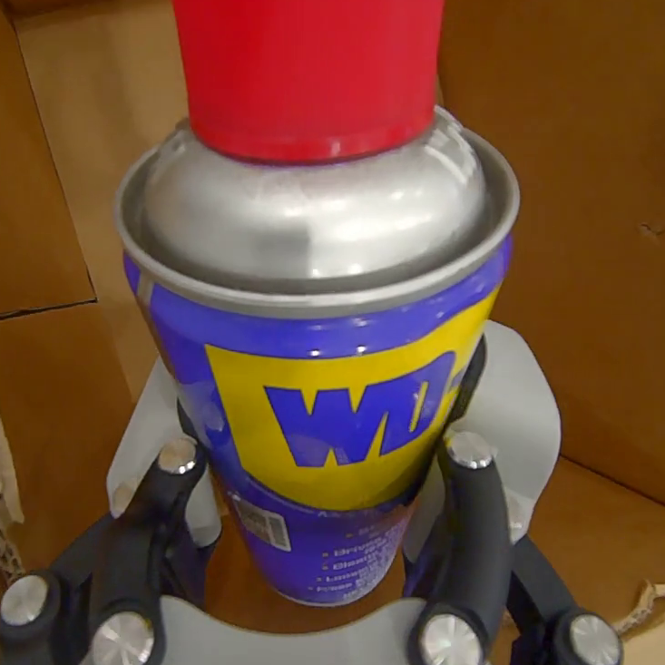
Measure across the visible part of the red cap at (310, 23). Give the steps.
Physical span ≈ 3.3 cm
Opposite edges: (177, 23), (439, 23)
Span in pixels = 439 - 177 = 262 px
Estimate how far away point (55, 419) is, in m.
0.14
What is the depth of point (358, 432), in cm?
7.2
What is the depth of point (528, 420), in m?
0.09
